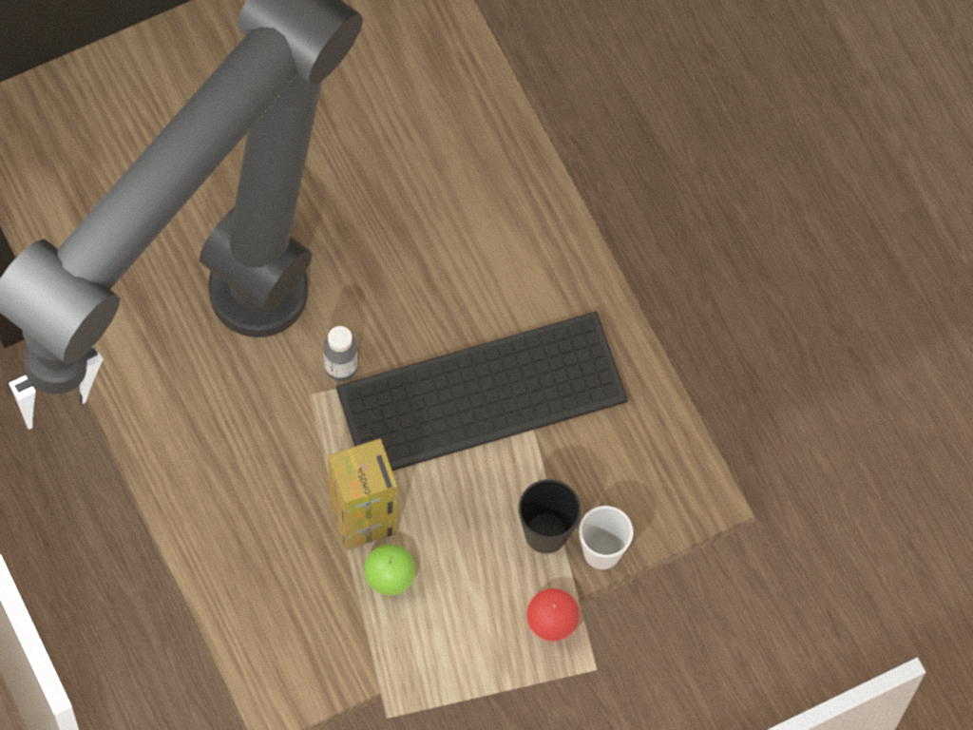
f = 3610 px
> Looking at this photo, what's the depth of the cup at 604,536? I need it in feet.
15.3 feet
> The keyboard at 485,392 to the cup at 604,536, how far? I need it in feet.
0.8 feet
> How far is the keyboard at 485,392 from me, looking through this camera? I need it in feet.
15.4 feet
